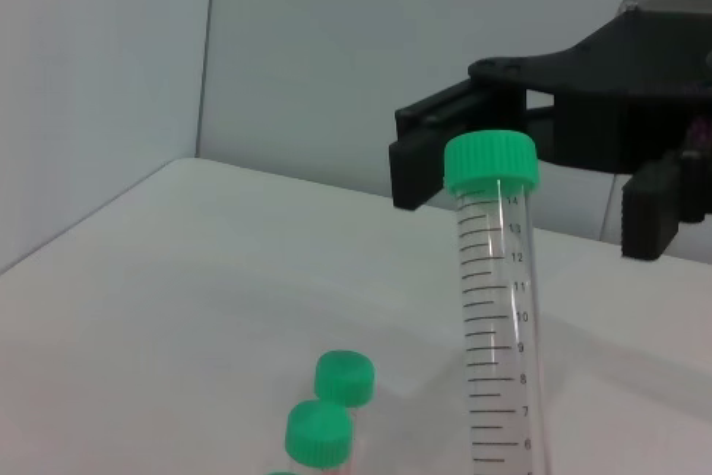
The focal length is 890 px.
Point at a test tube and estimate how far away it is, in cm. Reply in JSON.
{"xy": [317, 442], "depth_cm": 27.3}
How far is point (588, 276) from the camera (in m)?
0.72
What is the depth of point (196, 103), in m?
0.86
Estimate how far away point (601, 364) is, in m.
0.58
